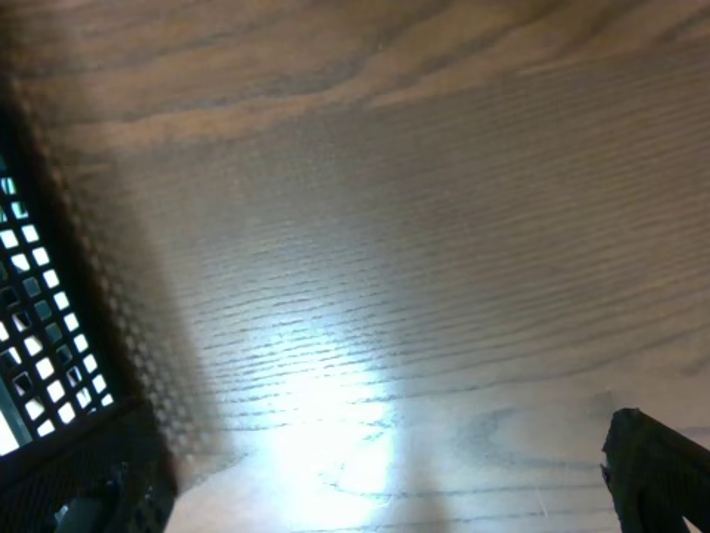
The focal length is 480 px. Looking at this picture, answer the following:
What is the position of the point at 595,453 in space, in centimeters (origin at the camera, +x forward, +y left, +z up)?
(28.0, -14.4, -11.2)

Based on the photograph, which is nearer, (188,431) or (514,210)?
(514,210)

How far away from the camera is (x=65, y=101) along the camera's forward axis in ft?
0.828

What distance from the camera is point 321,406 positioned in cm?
28.5

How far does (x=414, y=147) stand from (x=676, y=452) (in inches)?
7.71

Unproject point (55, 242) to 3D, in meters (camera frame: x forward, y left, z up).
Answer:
(0.263, 0.160, 0.013)

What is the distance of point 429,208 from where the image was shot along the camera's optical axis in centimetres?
25.2

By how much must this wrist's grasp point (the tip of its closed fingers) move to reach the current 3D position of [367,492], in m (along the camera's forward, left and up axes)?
(0.203, -0.004, -0.106)

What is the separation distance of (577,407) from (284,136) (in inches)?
8.83

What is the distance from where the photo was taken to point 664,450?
74 millimetres

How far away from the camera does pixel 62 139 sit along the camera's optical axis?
25.7 centimetres

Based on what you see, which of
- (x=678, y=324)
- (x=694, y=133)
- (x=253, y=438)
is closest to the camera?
(x=694, y=133)

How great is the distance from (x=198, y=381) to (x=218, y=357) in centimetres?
2.0

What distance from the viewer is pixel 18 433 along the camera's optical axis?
0.200m

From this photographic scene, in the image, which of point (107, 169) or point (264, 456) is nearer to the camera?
point (107, 169)

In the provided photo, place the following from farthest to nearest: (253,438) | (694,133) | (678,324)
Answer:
1. (253,438)
2. (678,324)
3. (694,133)

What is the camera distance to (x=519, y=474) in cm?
28.7

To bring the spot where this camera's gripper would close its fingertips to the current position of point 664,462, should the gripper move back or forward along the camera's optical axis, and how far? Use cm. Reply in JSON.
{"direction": "back", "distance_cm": 2.1}

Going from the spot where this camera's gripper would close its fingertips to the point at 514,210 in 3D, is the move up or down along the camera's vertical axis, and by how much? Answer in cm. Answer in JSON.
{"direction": "up", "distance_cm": 6.4}

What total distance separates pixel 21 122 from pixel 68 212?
0.051m

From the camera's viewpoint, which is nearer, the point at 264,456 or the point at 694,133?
the point at 694,133

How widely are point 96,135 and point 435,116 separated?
0.579 ft

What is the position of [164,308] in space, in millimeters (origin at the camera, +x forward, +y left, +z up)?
(277, 107, -24)

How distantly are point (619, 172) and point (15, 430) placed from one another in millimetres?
299

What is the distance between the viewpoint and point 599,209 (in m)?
0.245

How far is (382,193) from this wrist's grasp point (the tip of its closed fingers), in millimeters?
173

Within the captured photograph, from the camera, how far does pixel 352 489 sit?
298 mm
